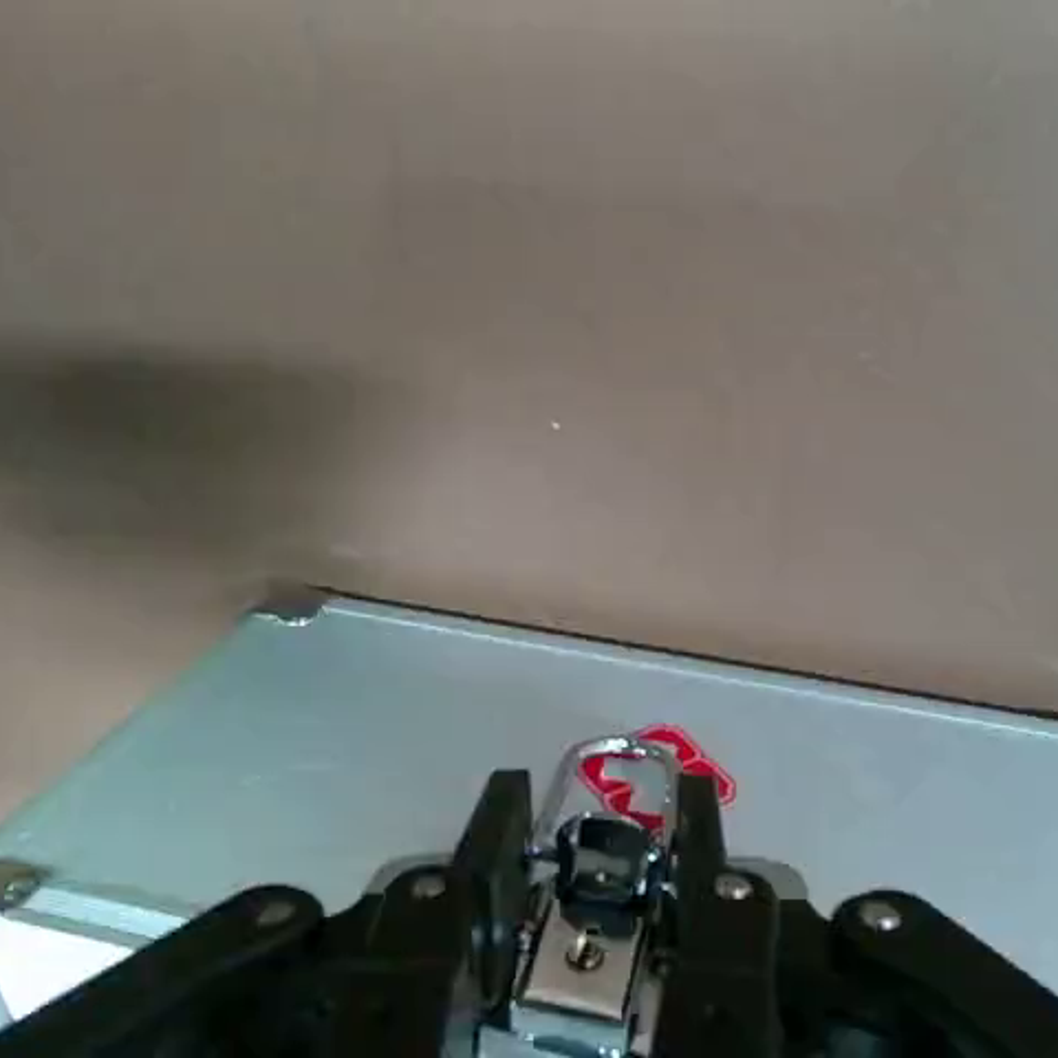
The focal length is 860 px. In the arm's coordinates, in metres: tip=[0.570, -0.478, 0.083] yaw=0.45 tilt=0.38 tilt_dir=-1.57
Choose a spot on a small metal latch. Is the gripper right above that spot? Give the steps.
Small metal latch: pixel (591, 871)
Spot straight below the gripper: (606, 818)
Error right in the image ≈ 0.001 m
Error up in the image ≈ 0.003 m
Image right, in the arm's axes = (cos(yaw), sin(yaw)) = (cos(0.45), sin(0.45)) = (0.900, 0.435)
Image up, in the arm's axes = (-sin(yaw), cos(yaw)) = (-0.435, 0.900)
Move = error right * image right + error up * image up = 0.001 * (0.900, 0.435) + 0.003 * (-0.435, 0.900) = (0.000, 0.003) m
Target = tip + move = (0.570, -0.478) + (0.000, 0.003) = (0.570, -0.475) m
Distance to move = sqrt(0.000^2 + 0.003^2) = 0.003 m
Lined up (within 0.02 m)? 0.003 < 0.02, so yes
